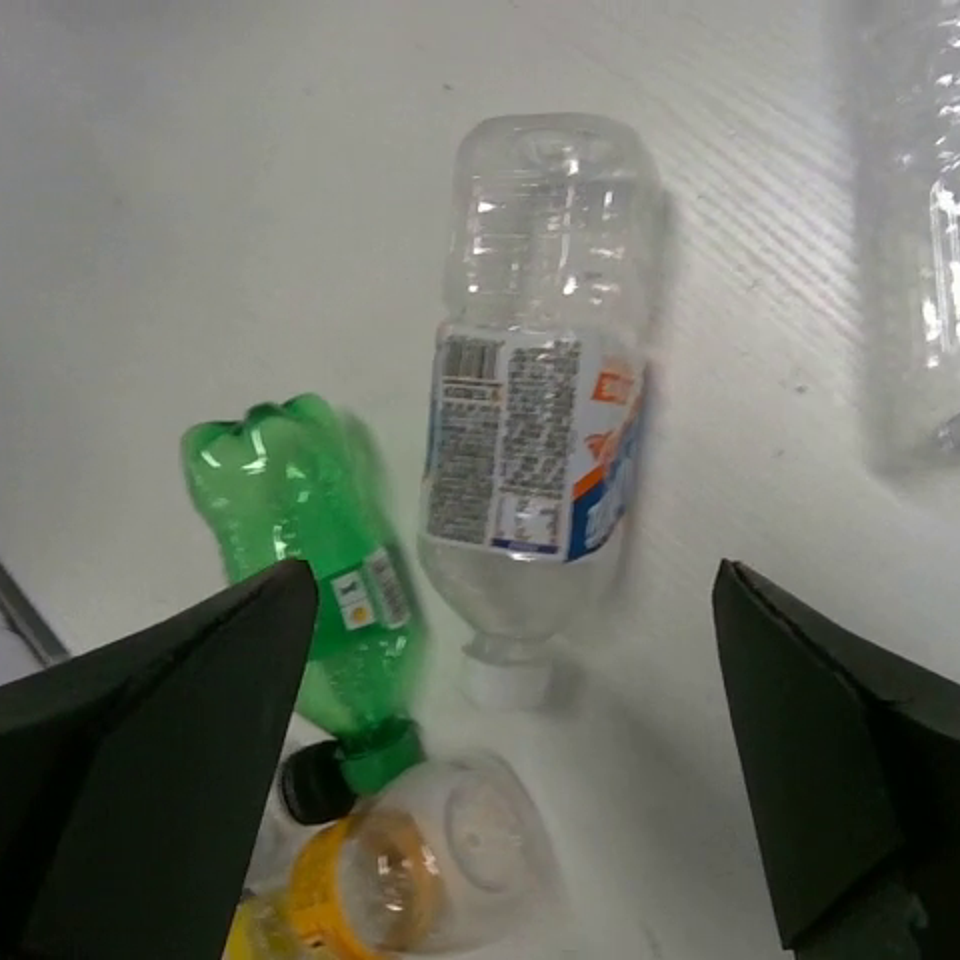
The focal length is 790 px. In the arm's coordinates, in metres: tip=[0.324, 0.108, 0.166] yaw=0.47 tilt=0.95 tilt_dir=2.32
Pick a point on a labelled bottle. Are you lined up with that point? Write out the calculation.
Labelled bottle: at (553, 275)
Where the gripper would land if lowered straight down: (678, 542)
Gap right in the picture ≈ -0.026 m
Gap up in the picture ≈ 0.085 m
Picture right, in the arm's axes = (cos(yaw), sin(yaw)) = (cos(0.47), sin(0.47)) = (0.892, 0.453)
Picture up, in the arm's axes = (-sin(yaw), cos(yaw)) = (-0.453, 0.892)
Move = gap right × picture right + gap up × picture up = -0.026 × (0.892, 0.453) + 0.085 × (-0.453, 0.892) = (-0.062, 0.064) m
New position = tip + move = (0.324, 0.108) + (-0.062, 0.064) = (0.262, 0.172) m
Length of the move = √((-0.062)² + 0.064²) = 0.089 m
Lined up (within 0.02 m)? 0.089 ≥ 0.02, so no
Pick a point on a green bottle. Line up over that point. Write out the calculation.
Green bottle: at (287, 479)
Where the gripper would land if lowered straight down: (678, 542)
Gap right in the picture ≈ -0.134 m
Gap up in the picture ≈ 0.022 m
Picture right, in the arm's axes = (cos(yaw), sin(yaw)) = (cos(0.47), sin(0.47)) = (0.892, 0.453)
Picture up, in the arm's axes = (-sin(yaw), cos(yaw)) = (-0.453, 0.892)
Move = gap right × picture right + gap up × picture up = -0.134 × (0.892, 0.453) + 0.022 × (-0.453, 0.892) = (-0.129, -0.041) m
New position = tip + move = (0.324, 0.108) + (-0.129, -0.041) = (0.195, 0.067) m
Length of the move = √((-0.129)² + (-0.041)²) = 0.135 m
Lined up before moving (within 0.02 m)? 0.135 ≥ 0.02, so no
